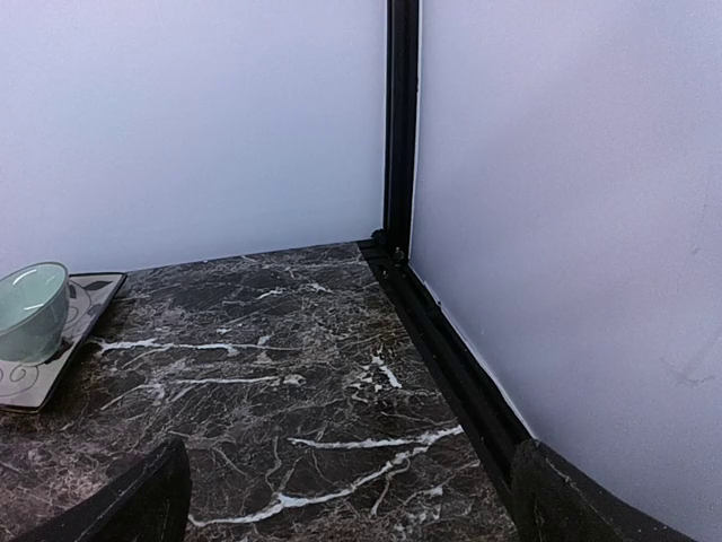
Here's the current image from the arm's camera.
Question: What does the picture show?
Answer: A pale green bowl or cup on a patterned plate sits at the left of a dark marble-look surface enclosed by pale walls, with black gripper fingers at the bottom of the view.

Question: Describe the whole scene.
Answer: A dark, marble-patterned surface with white veins sits in a corner between two plain pale walls, with black framing along the corner and the right edge. At the left, a pale green bowl or cup rests on a light plate with a dark rim and a leafy, swirling pattern. Black gripper fingers show at the bottom edge, and the rest of the surface is empty.

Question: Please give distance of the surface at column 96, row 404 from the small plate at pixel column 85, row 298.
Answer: I get 0.157 meters.

